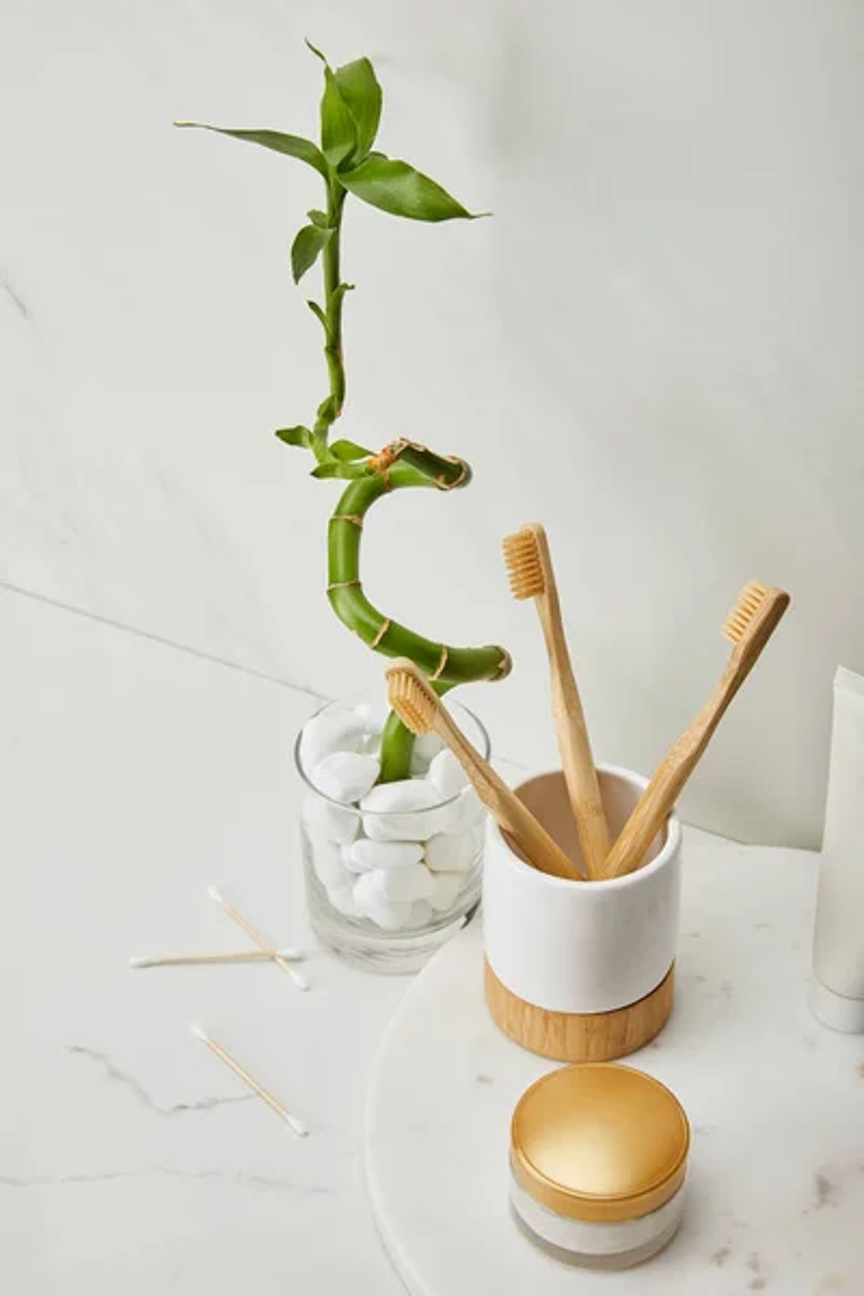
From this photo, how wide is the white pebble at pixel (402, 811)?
0.033 metres
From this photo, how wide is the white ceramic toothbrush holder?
0.077 metres
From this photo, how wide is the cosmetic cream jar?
0.075 metres
